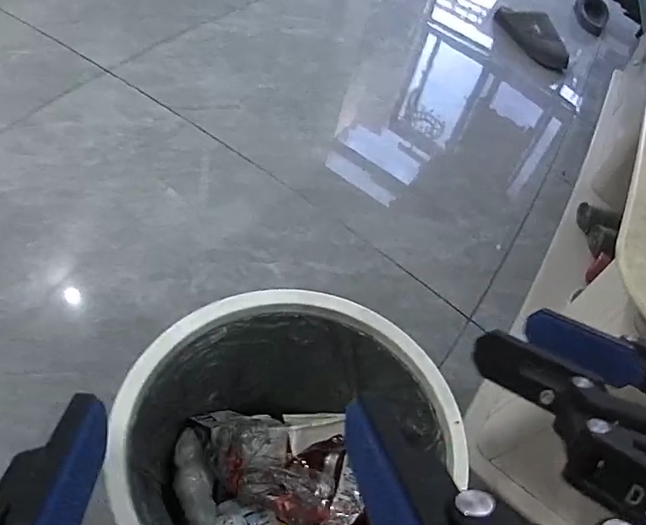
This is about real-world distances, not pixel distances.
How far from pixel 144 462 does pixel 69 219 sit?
47.4 cm

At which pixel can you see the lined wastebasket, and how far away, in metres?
(455, 415), 0.355 metres

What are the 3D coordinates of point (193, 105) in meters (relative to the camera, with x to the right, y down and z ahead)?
(-0.226, -0.284, 0.886)

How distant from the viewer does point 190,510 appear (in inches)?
14.72

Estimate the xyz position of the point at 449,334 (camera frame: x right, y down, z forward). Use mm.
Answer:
(182, 100, 718)

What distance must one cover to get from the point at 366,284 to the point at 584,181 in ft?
1.36

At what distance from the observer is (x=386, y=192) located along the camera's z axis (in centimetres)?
85.4

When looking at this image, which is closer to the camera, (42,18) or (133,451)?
(133,451)

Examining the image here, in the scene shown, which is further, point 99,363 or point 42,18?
point 42,18

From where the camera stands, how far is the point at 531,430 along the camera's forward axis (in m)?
0.41

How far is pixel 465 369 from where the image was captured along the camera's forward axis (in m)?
0.69

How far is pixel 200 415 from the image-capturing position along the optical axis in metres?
0.45

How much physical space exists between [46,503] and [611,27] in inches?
97.83

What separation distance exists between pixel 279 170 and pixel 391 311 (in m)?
0.29

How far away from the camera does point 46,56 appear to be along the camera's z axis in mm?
902

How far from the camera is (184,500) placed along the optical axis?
15.13 inches

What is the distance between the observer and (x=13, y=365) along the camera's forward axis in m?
0.54

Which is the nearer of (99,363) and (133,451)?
(133,451)
